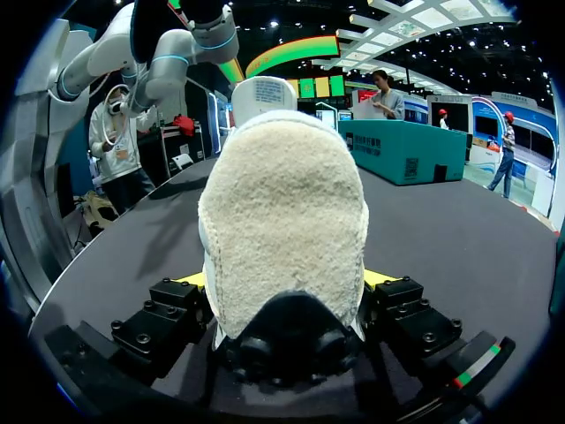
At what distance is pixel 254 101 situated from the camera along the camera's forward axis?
14.7cm

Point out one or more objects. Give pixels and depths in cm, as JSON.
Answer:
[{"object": "shoe", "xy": [282, 221], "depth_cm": 5.9}]

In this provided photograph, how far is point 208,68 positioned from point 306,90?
384.2cm

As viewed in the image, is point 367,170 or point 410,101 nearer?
point 367,170

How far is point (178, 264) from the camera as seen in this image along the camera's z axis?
6.79 inches

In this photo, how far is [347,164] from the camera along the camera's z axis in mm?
62

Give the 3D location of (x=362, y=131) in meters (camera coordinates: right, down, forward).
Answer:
(0.219, -0.204, 0.466)

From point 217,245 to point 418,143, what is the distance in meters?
0.430

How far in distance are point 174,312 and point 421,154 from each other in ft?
1.528

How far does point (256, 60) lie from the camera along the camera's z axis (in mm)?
6010

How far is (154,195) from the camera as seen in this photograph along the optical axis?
42.1cm

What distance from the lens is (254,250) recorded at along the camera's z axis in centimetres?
5.8

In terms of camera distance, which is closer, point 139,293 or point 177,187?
point 139,293

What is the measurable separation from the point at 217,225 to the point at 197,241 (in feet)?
0.592

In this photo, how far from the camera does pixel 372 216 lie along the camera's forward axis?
242mm

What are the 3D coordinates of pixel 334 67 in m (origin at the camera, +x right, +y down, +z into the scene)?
(2.041, -5.594, 6.004)

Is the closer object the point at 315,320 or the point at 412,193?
the point at 315,320

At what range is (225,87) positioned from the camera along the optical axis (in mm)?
6132
